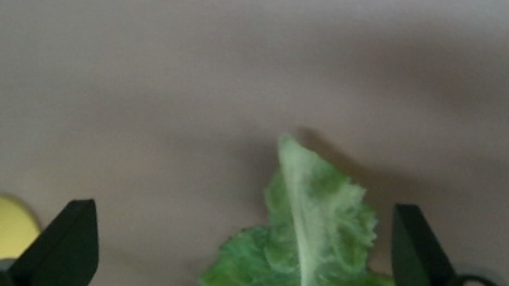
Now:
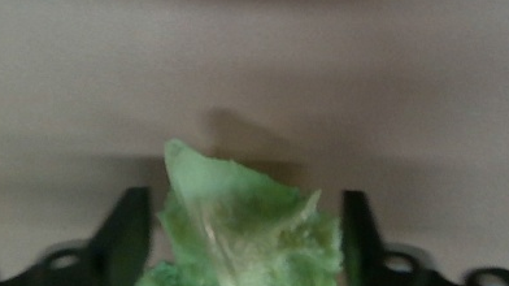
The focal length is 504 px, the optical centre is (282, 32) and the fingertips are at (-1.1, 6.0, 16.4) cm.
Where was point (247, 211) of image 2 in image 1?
[319, 185]
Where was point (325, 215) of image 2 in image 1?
[366, 205]
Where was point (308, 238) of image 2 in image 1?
[353, 218]
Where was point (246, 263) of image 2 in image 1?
[313, 221]
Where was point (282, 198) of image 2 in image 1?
[340, 184]
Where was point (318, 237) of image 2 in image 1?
[360, 219]
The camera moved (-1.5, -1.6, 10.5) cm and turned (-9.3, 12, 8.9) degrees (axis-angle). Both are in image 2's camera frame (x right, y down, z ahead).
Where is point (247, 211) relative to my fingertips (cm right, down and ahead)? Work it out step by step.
Same point in image 1: (319, 185)
Lens distortion: small
Without the rotation = (319, 185) rotated by (9.3, -12, -8.9) degrees = (230, 100)
Parallax in y = 100 - 211 = -111 px
Pixels from centre = 100 - 32 = 68 px
Depth = (focal length * move down - pixels from centre * move ahead) / parallax = (504 * (-1.6) - 68 * 10.5) / (-111) = (-806.4 - 714) / (-111) = -1520.4 / (-111) = 13.7 cm
Right of the camera = (x - centre x) * depth / focal length = (247 - 282) * 13.7 / 504 = -1.0 cm
Down from the camera = (y - centre y) * depth / focal length = (211 - 32) * 13.7 / 504 = 4.9 cm
Offset = (right, down, depth) - fingertips = (-1.0, 4.9, 13.7) - (-1.1, 6.0, 16.4) = (0.1, -1.1, -2.7) cm
Would closing now pinch that exact spot? maybe
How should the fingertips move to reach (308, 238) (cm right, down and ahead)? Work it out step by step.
Same point in image 1: (353, 218)
Lens distortion: small
Without the rotation = (353, 218) rotated by (9.3, -12, -8.9) degrees = (267, 124)
Parallax in y = 124 - 238 = -114 px
Pixels from centre = 124 - 32 = 92 px
Depth = (focal length * move down - pixels from centre * move ahead) / parallax = (504 * (-1.6) - 92 * 10.5) / (-114) = (-806.4 - 966) / (-114) = -1772.4 / (-114) = 15.5 cm
Right of the camera = (x - centre x) * depth / focal length = (308 - 282) * 15.5 / 504 = 0.8 cm
Down from the camera = (y - centre y) * depth / focal length = (238 - 32) * 15.5 / 504 = 6.3 cm
Offset = (right, down, depth) - fingertips = (0.8, 6.3, 15.5) - (-1.1, 6.0, 16.4) = (1.9, 0.3, -0.9) cm
Would closing now pinch that exact spot? yes
